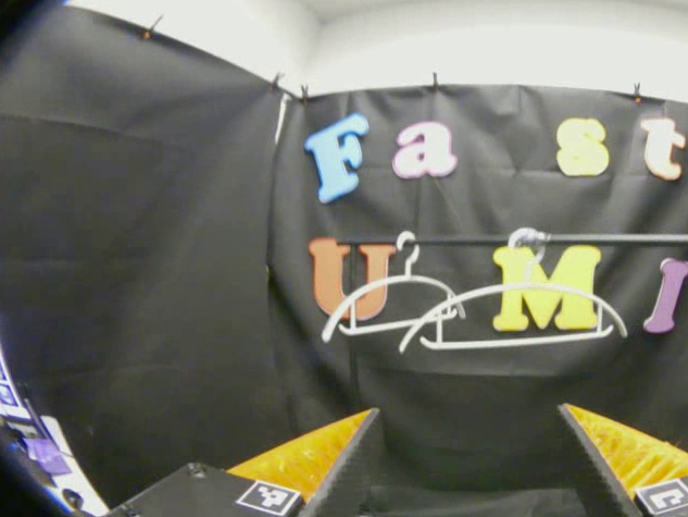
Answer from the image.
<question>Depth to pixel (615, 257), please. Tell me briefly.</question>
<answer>From the viewpoint of this photo, pixel (615, 257) is 734 mm away.</answer>
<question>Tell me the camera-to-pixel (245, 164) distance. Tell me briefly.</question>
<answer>Along the camera's viewing axis, pixel (245, 164) is 1124 mm out.</answer>
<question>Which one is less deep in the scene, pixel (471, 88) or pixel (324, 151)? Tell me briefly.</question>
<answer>Between pixel (471, 88) and pixel (324, 151), the one closer to the camera is pixel (471, 88).</answer>
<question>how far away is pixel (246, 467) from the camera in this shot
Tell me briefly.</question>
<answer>The camera is separated from pixel (246, 467) by 97 mm.</answer>
